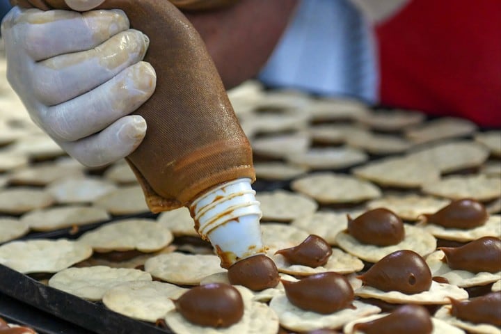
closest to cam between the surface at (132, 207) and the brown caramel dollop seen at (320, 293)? the brown caramel dollop seen at (320, 293)
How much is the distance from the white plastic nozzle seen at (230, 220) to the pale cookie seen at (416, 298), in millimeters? approx. 114 millimeters
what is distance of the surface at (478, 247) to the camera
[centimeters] approx. 63.4 centimeters
